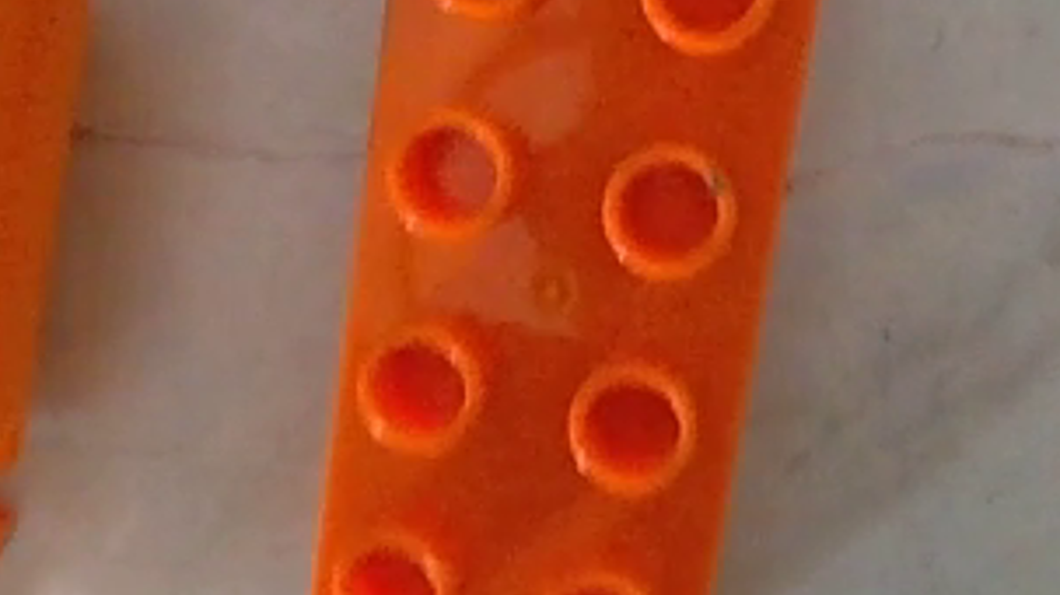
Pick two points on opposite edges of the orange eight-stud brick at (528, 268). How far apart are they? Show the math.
Real size: about 3.0 cm
Endpoints: (358, 243), (763, 303)
Size in the image = sqrt((763 - 358)^2 + (303 - 243)^2) = 409 px
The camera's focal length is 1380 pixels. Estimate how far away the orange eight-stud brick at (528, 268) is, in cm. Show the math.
Distance = focal length * real size / size in the image = 1380 * 3.0 / 409 = 10.1 cm
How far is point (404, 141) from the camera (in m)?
0.10
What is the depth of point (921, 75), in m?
0.11
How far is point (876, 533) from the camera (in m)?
0.11
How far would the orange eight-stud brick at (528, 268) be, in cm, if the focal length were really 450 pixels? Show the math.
Distance = focal length * real size / size in the image = 450 * 3.0 / 409 = 3.3 cm
